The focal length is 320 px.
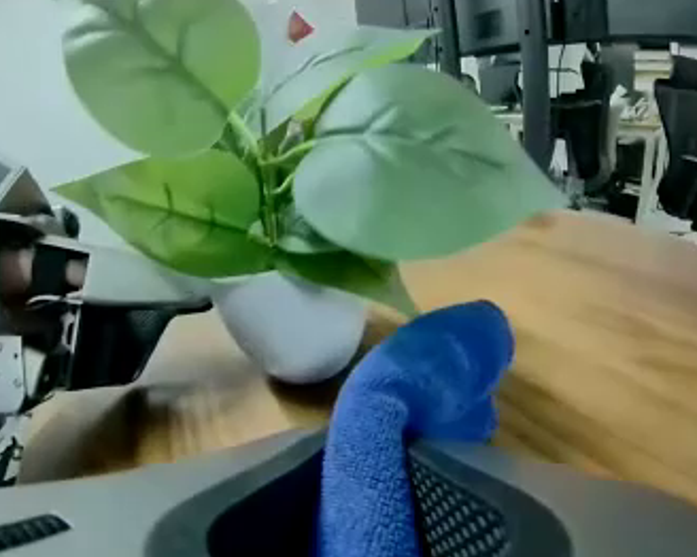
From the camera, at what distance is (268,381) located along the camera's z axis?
0.663 feet

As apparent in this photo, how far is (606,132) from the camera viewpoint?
119.5 cm

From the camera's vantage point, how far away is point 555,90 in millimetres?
1187

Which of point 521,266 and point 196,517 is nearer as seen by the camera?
point 196,517

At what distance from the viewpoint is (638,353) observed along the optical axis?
0.494ft

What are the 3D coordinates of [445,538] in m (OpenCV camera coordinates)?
(0.024, 0.070, 0.069)

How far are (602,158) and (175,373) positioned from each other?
1.854 m

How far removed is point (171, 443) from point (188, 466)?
122 millimetres

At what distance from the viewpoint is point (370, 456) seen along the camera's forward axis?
0.281ft

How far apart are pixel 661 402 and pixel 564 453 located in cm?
6.7

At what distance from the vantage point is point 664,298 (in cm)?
18.2

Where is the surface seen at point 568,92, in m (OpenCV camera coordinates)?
(1.012, -0.875, 1.170)

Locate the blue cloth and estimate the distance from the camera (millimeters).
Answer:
(392,456), 87 millimeters

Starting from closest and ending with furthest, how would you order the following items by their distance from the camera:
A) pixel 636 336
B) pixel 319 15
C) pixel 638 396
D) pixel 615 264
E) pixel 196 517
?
pixel 196 517
pixel 638 396
pixel 636 336
pixel 615 264
pixel 319 15

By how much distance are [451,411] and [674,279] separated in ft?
0.861

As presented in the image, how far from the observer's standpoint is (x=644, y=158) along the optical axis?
52.68 inches

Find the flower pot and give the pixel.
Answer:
[292, 332]

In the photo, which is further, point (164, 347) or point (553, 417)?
point (164, 347)

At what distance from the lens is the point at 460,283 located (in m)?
0.263
